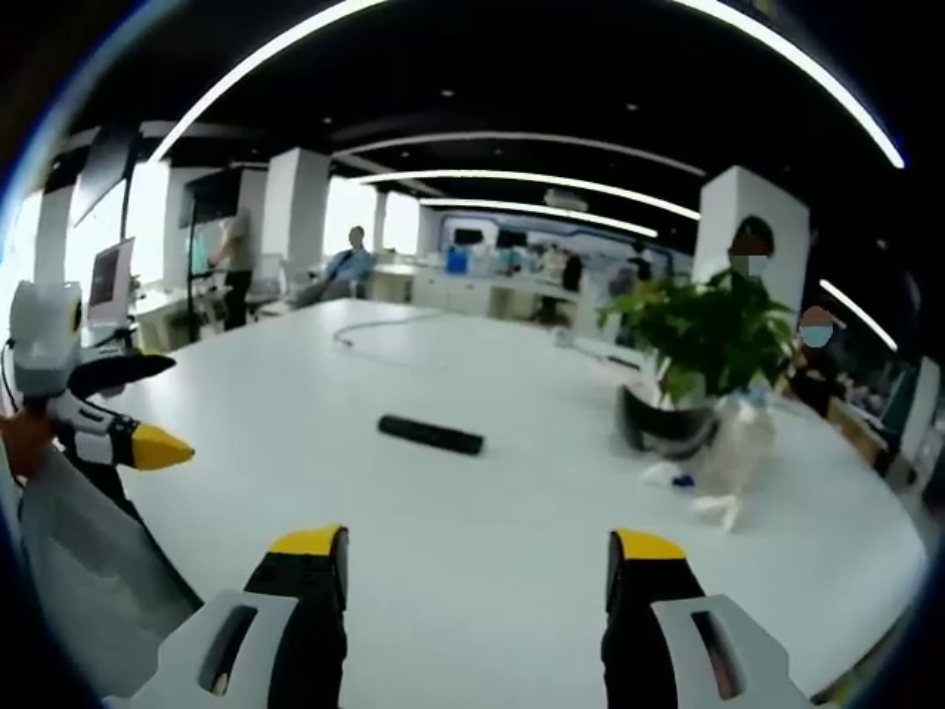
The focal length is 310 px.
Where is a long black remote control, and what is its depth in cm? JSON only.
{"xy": [428, 435], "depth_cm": 41.0}
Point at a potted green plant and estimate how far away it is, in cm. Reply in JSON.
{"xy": [716, 336], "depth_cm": 36.7}
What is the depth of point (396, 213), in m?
4.972
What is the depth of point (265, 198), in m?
3.322
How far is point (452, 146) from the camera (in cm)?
341.9
